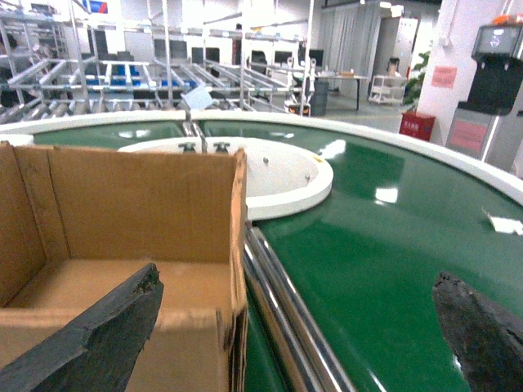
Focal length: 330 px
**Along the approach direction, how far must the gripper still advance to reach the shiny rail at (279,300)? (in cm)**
26.8

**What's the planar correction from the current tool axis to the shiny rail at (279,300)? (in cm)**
0.7 right; 29.8 down

